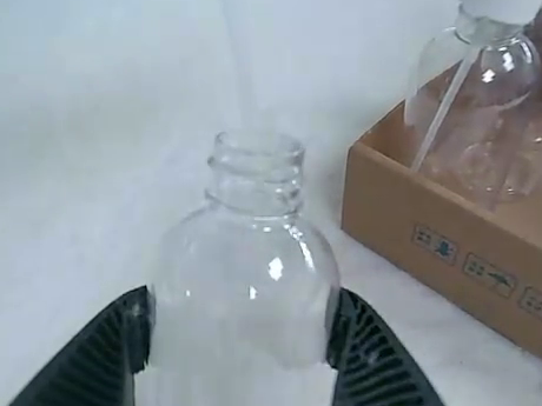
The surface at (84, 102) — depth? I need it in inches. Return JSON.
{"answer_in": 13.2}
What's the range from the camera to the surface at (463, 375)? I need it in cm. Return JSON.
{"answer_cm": 20.4}
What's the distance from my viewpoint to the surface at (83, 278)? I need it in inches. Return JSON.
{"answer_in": 9.5}
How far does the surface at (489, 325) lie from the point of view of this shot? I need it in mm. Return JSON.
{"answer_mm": 213}
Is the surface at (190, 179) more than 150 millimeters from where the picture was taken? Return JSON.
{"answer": true}
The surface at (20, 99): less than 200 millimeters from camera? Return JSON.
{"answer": false}
